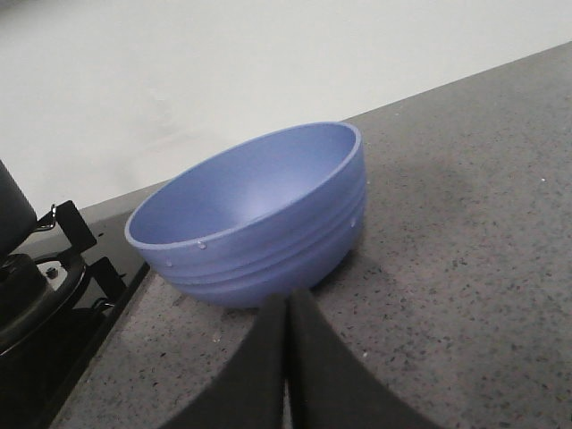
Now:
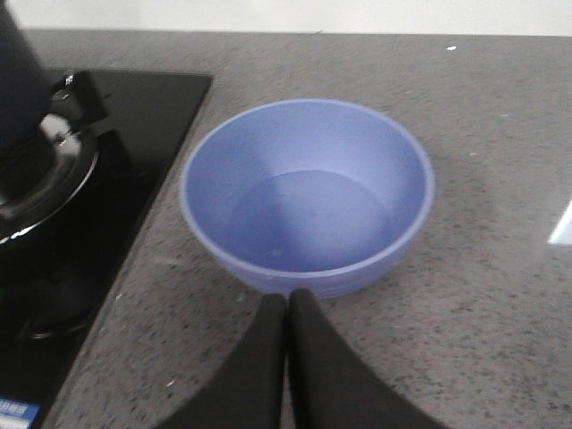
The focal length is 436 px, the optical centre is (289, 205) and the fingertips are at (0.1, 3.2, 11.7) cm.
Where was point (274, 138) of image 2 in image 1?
[228, 186]
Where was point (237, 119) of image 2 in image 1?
[184, 173]
